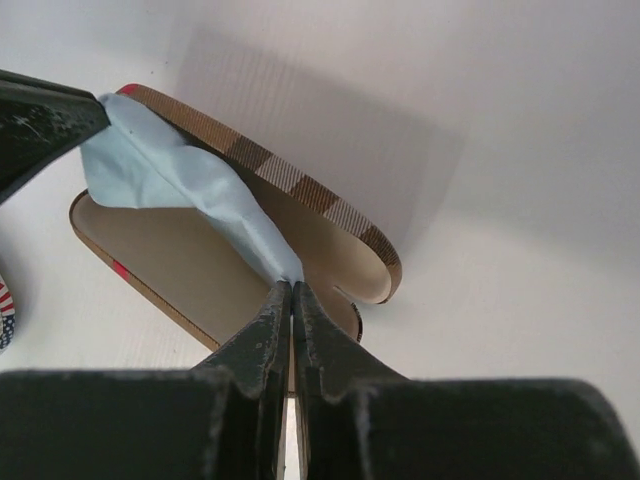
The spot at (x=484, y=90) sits 191 mm from the camera.
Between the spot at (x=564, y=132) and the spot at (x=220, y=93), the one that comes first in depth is the spot at (x=564, y=132).
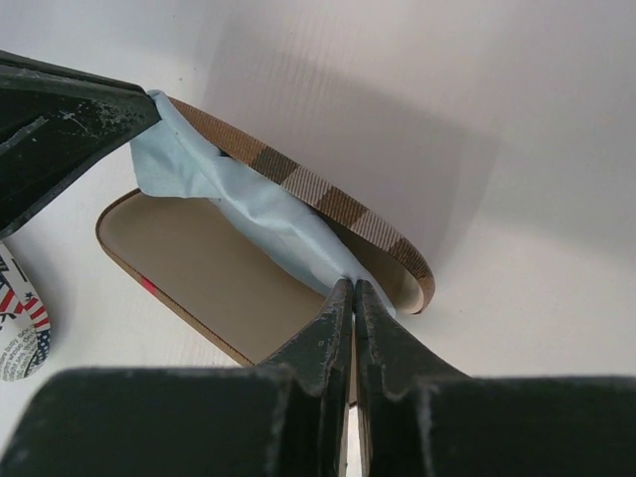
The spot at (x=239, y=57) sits 233 mm from the camera.
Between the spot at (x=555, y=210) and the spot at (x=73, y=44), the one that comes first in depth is the spot at (x=555, y=210).
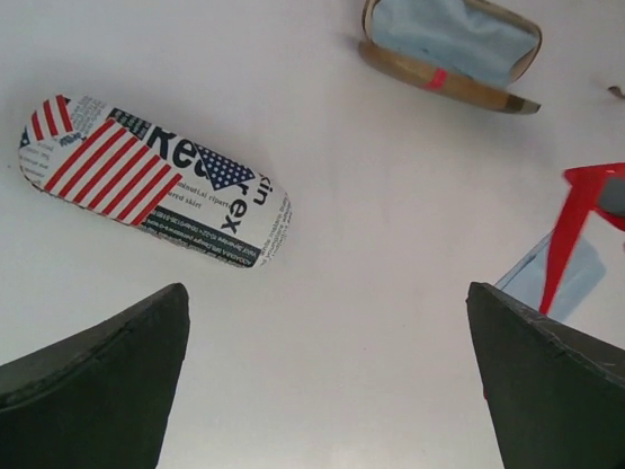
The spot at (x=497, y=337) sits 121 mm from the camera.
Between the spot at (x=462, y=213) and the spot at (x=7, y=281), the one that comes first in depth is the spot at (x=7, y=281).
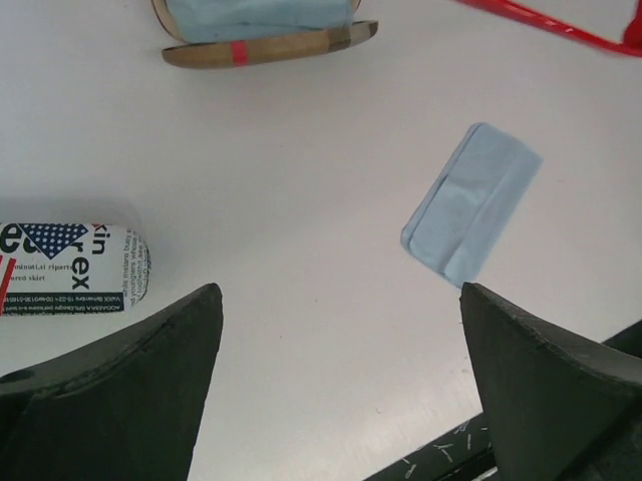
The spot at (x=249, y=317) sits 323 mm from the camera.
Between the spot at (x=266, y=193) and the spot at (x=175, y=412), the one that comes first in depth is the spot at (x=175, y=412).
